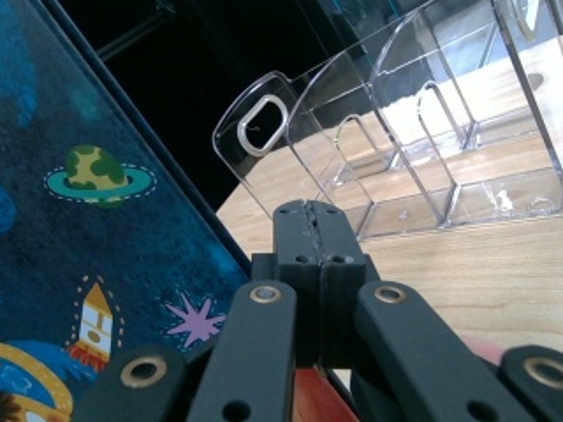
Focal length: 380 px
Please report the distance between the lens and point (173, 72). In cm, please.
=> 128.9cm
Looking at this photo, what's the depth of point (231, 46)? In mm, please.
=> 1360mm
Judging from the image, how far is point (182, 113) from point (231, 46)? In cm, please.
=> 30.5cm
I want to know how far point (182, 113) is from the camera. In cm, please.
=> 130.8cm
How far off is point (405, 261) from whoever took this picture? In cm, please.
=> 28.9cm
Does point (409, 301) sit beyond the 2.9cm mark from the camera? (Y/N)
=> Y
